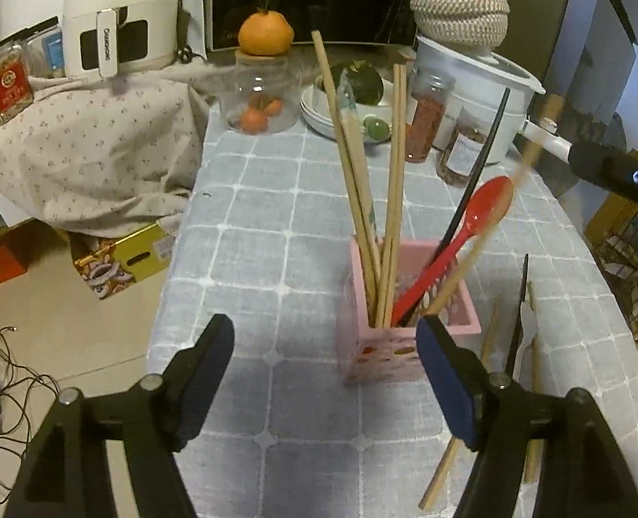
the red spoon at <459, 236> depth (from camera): 19cm.
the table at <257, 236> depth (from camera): 32cm.
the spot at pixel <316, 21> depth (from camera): 43cm.
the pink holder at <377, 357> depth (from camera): 19cm.
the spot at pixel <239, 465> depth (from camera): 18cm.
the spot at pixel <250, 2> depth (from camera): 36cm.
